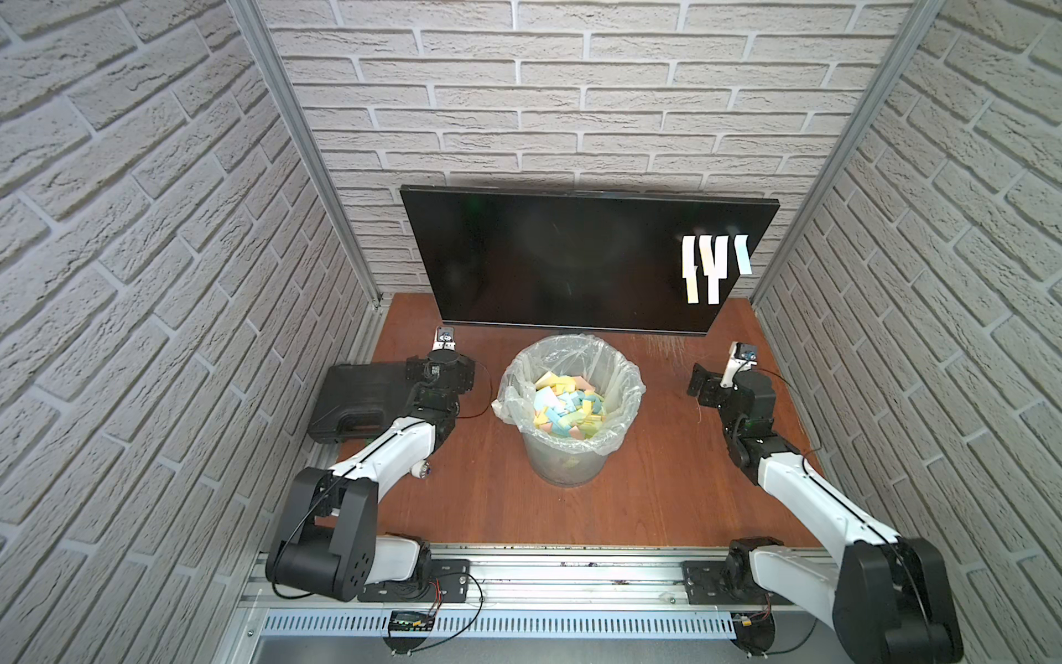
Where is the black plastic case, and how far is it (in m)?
(353, 396), 0.932 m
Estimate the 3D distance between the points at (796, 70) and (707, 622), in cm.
106.1
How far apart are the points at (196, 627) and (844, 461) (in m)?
1.276
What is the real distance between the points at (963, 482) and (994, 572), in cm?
12.8
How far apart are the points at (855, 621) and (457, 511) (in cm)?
66.4
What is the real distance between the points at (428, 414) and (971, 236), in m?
0.907
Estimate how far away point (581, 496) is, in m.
0.859
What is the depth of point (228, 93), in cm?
68.3
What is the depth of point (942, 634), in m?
0.406
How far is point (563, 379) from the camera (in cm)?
86.1
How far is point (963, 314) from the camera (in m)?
0.642
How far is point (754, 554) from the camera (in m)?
0.641
